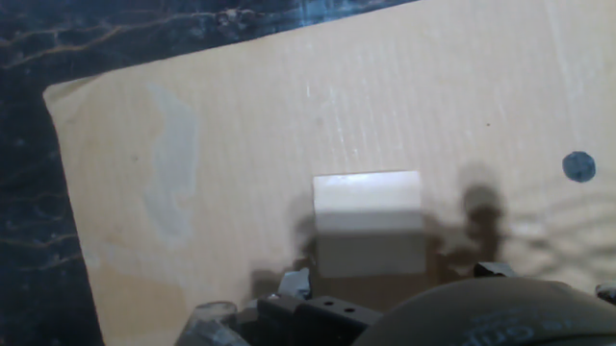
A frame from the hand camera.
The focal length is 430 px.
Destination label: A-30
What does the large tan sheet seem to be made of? Corrugated cardboard
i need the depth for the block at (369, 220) 24.1 centimetres
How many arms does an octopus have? An octopus has eight arms.
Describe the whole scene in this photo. A camera looks down at a tan sheet lying on a dark, marble-patterned surface. A pale, square-looking object sits near the middle, with blurry shadows around it. Parts of the gripper show along the bottom edge.
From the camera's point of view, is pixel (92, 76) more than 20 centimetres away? Yes
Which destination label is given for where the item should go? The item should go to A-30.
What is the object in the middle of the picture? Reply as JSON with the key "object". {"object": "white block"}
